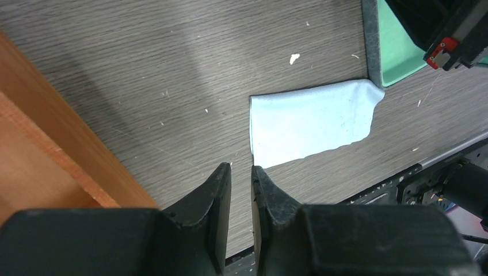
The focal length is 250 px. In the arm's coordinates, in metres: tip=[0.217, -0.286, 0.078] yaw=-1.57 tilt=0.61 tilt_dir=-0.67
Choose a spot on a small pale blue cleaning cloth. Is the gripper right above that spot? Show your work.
Small pale blue cleaning cloth: pixel (307, 121)
Where the gripper would land: (210, 133)
Gap right in the picture ≈ 0.093 m
Gap up in the picture ≈ -0.001 m
Picture right, in the arm's axes = (cos(yaw), sin(yaw)) = (cos(-1.57), sin(-1.57)) = (0.001, -1.000)
Picture up, in the arm's axes = (-sin(yaw), cos(yaw)) = (1.000, 0.001)
Move = gap right × picture right + gap up × picture up = 0.093 × (0.001, -1.000) + (-0.001) × (1.000, 0.001) = (-0.001, -0.093) m
New position = tip + move = (0.217, -0.286) + (-0.001, -0.093) = (0.216, -0.379) m
Length of the move = √((-0.001)² + (-0.093)²) = 0.093 m
Lined up (within 0.02 m)? 0.093 ≥ 0.02, so no
